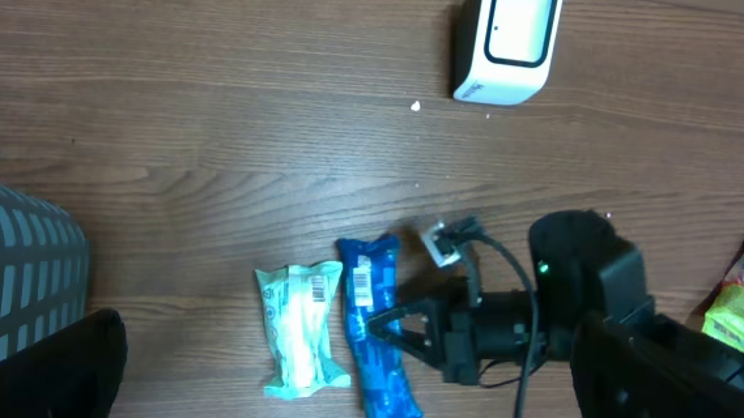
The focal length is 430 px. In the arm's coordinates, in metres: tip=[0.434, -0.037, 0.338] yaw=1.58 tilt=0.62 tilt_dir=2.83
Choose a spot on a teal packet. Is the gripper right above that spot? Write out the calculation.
Teal packet: pixel (298, 288)
Going straight down, the gripper lands at: (265, 258)
Error right in the picture ≈ 0.031 m
Error up in the picture ≈ -0.026 m
Picture right, in the arm's axes = (cos(yaw), sin(yaw)) = (cos(1.58), sin(1.58)) = (-0.009, 1.000)
Picture up, in the arm's axes = (-sin(yaw), cos(yaw)) = (-1.000, -0.009)
Move = error right × picture right + error up × picture up = 0.031 × (-0.009, 1.000) + (-0.026) × (-1.000, -0.009) = (0.026, 0.031) m
New position = tip + move = (0.434, -0.037) + (0.026, 0.031) = (0.460, -0.006) m
Length of the move = √(0.026² + 0.031²) = 0.040 m
Lined up (within 0.02 m)? 0.040 ≥ 0.02, so no
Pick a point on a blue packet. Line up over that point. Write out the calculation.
Blue packet: pixel (369, 259)
Going straight down, the gripper lands at: (265, 258)
Error right in the picture ≈ 0.101 m
Error up in the picture ≈ 0.001 m
Picture right, in the arm's axes = (cos(yaw), sin(yaw)) = (cos(1.58), sin(1.58)) = (-0.009, 1.000)
Picture up, in the arm's axes = (-sin(yaw), cos(yaw)) = (-1.000, -0.009)
Move = error right × picture right + error up × picture up = 0.101 × (-0.009, 1.000) + 0.001 × (-1.000, -0.009) = (-0.002, 0.101) m
New position = tip + move = (0.434, -0.037) + (-0.002, 0.101) = (0.432, 0.064) m
Length of the move = √((-0.002)² + 0.101²) = 0.101 m
Lined up to begin with (within 0.02 m)? 0.101 ≥ 0.02, so no
